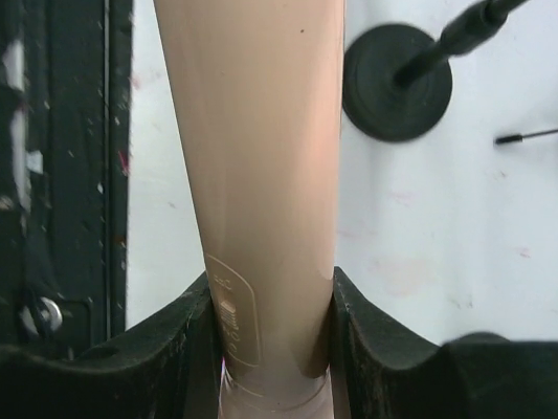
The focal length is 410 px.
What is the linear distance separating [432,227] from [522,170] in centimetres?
11.4

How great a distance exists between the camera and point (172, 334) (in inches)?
3.32

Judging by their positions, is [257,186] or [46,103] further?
[46,103]

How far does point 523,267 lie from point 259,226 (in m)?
0.414

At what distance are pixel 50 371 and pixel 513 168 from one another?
0.451 m

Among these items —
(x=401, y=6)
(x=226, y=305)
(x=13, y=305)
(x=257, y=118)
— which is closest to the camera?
(x=257, y=118)

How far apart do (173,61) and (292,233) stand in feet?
0.134

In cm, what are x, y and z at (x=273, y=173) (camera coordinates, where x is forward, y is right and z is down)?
(8.0, -0.1, -0.7)

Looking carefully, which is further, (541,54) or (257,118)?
(541,54)

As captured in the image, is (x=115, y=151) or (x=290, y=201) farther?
(x=115, y=151)

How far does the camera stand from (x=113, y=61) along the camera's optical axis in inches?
14.06

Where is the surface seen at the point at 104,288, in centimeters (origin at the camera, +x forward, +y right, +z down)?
(35.7, -15.0, 6.8)

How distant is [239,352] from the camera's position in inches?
4.35

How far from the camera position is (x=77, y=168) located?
1.159ft

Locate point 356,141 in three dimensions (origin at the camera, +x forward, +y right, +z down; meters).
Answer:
(0.384, 0.073, -0.063)

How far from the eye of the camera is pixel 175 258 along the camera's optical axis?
36.3 cm

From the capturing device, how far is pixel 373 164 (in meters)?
0.386

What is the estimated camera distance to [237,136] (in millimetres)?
76

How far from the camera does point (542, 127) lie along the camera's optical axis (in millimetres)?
409

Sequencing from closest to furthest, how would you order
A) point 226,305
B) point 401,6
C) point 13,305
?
point 226,305 < point 13,305 < point 401,6

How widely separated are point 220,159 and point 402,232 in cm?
33.8

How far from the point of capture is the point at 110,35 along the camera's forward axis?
14.05 inches

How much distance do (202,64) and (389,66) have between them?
339 millimetres
